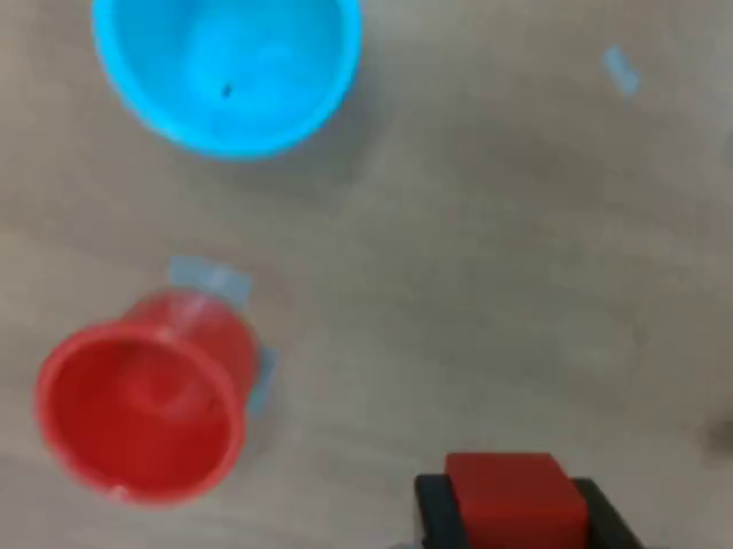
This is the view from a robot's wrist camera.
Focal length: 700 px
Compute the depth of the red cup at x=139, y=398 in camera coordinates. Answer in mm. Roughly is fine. around 392 millimeters
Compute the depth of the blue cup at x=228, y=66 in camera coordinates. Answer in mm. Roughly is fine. around 332 millimeters
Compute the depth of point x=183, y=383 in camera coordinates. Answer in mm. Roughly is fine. around 389 millimeters
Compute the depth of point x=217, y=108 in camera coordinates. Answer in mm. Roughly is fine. around 334 millimeters
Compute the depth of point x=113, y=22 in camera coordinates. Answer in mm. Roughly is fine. around 267 millimeters
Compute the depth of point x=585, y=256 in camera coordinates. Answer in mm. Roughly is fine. around 355 millimeters
